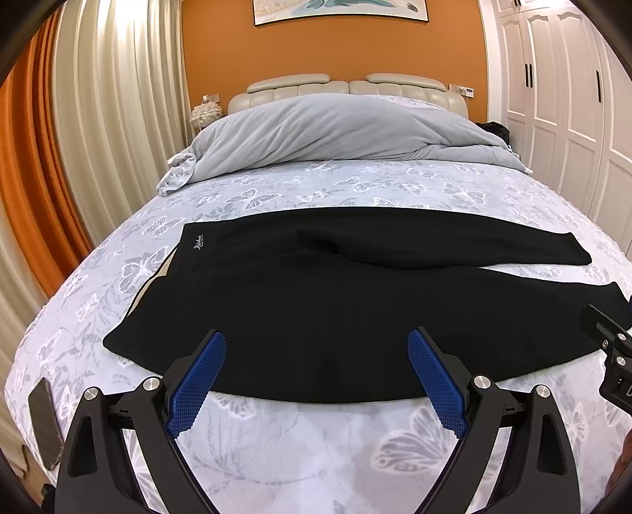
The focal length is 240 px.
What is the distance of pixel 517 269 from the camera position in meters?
0.308

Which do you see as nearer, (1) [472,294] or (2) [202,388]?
(2) [202,388]

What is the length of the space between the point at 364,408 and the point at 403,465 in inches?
2.62

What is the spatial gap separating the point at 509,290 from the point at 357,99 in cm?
83.9

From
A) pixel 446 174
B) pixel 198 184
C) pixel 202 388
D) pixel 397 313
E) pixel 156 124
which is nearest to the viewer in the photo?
pixel 202 388

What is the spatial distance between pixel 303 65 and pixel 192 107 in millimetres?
1092

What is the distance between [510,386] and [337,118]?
0.882m

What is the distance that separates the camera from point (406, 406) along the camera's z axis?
0.595 ft

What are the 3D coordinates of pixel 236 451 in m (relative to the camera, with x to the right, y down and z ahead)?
(-0.070, 0.168, 0.155)

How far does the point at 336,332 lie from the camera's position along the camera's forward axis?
9.84 inches

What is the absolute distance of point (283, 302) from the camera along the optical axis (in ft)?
0.942

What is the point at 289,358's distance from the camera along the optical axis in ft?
0.754

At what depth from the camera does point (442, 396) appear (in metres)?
0.072

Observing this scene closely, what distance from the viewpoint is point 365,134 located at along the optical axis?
0.803m

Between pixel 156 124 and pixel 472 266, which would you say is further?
pixel 156 124

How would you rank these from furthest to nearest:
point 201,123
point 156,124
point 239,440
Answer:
point 201,123 → point 156,124 → point 239,440

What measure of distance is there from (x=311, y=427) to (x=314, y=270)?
19.9cm

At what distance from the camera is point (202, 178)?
0.840m

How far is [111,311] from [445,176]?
962 mm

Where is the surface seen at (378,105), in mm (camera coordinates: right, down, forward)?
(237, -577, 782)

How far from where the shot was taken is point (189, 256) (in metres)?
0.400

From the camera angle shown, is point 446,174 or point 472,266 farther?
point 446,174

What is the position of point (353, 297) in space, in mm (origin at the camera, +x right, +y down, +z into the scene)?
(45, 48, 287)
